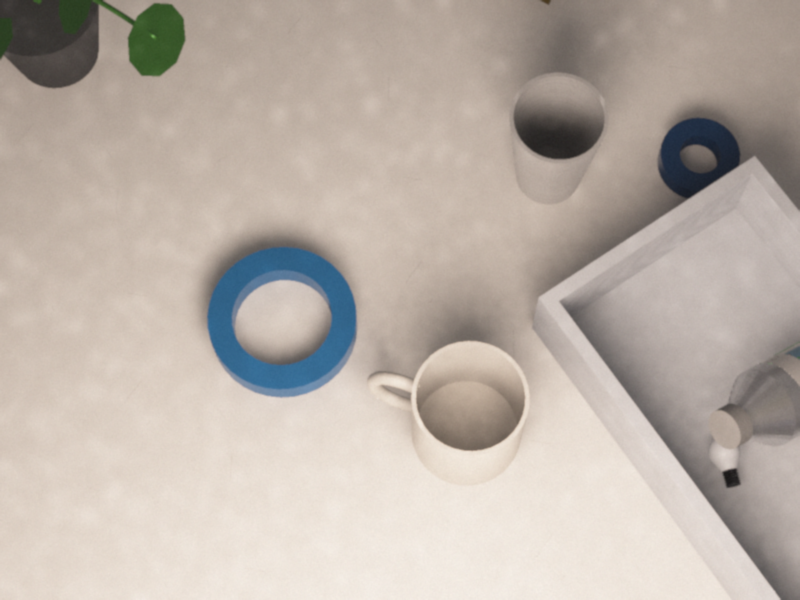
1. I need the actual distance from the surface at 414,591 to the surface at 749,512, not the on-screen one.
0.26 m
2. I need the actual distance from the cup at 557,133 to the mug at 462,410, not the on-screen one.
0.23 m
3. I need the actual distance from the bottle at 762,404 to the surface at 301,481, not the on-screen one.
0.35 m
